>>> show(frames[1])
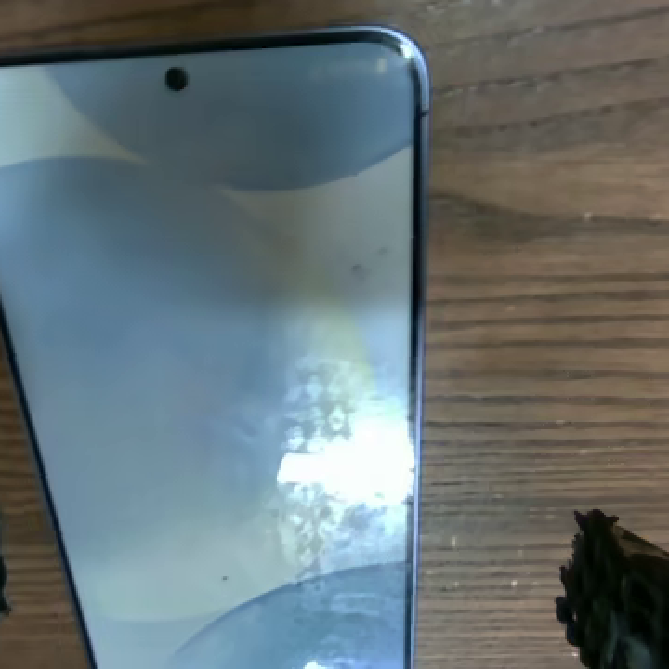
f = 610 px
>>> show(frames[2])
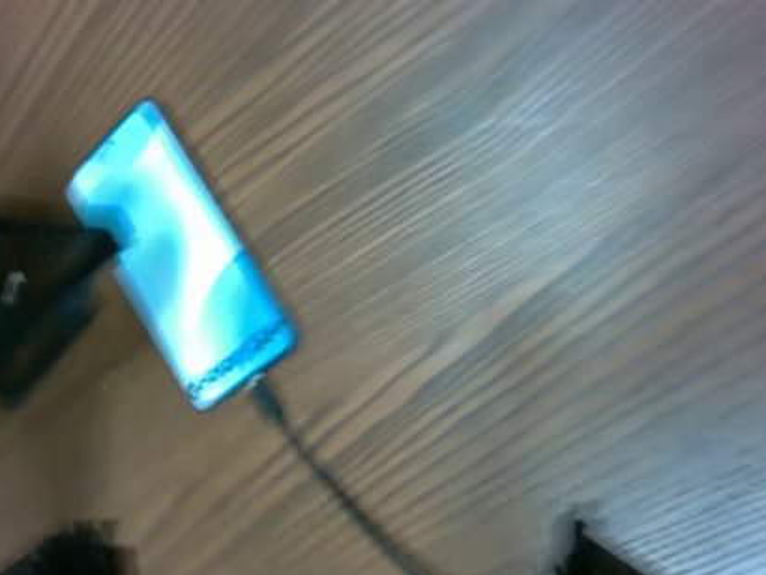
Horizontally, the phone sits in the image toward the left.
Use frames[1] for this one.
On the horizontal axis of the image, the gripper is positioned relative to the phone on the right.
